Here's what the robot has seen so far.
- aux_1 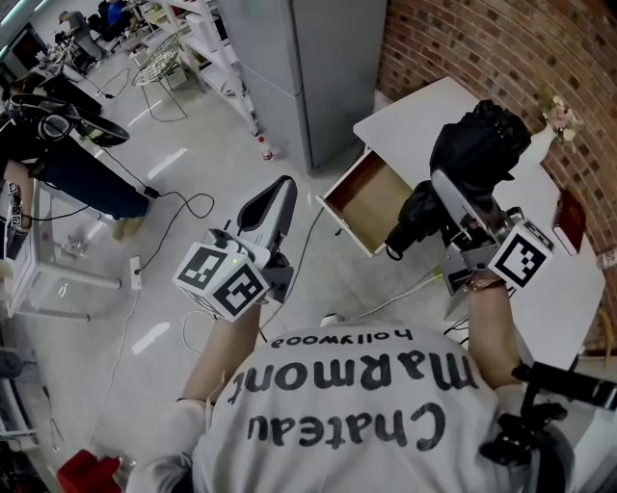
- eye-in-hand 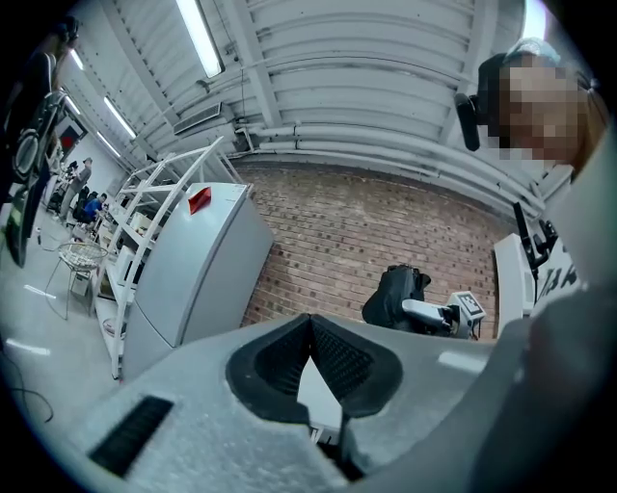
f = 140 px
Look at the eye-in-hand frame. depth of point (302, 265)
~1116 millimetres.

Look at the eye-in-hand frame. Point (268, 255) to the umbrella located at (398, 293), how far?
~1071 millimetres.

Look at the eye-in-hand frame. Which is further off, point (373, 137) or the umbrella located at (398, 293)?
Point (373, 137).

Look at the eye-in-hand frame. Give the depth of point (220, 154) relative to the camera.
~1030 millimetres.

